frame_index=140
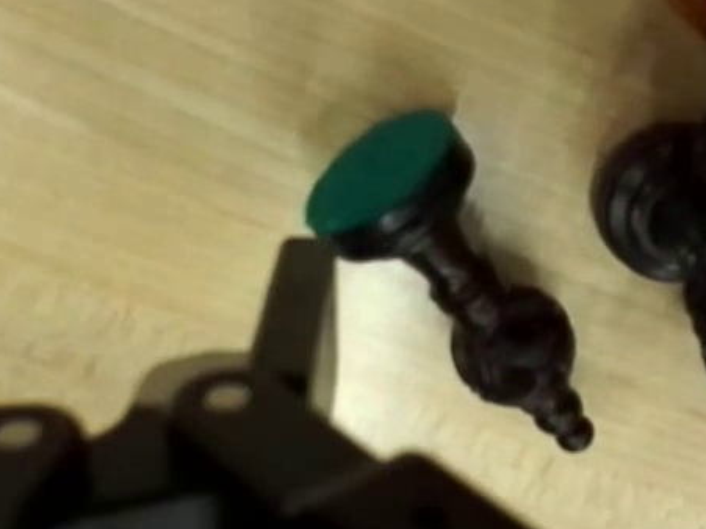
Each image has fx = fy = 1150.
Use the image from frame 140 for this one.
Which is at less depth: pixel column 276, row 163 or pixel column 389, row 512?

pixel column 389, row 512

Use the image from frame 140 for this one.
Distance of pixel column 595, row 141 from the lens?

around 7.8 inches

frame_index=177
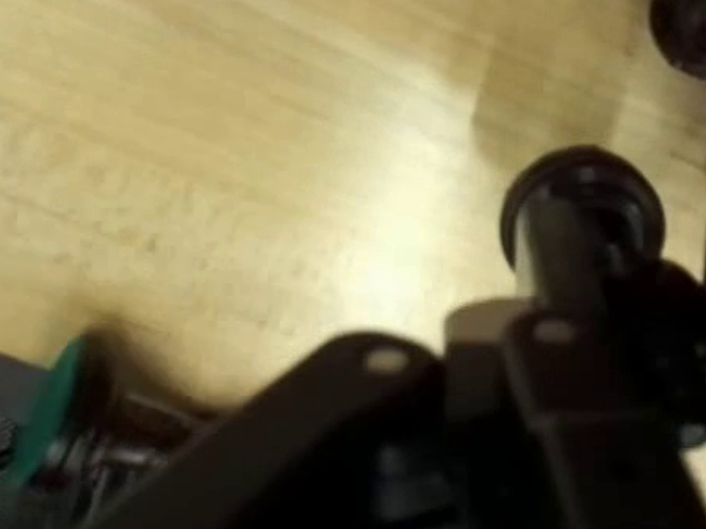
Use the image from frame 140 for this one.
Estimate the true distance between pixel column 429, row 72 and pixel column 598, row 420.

around 3.0 inches

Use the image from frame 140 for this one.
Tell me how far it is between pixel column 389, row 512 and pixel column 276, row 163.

around 4.5 inches

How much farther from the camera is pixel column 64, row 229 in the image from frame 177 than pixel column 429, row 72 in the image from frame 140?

1.4 inches

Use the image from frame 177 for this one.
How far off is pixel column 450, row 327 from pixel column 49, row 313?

around 4.7 inches

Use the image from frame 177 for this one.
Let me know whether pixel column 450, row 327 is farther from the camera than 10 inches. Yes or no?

no

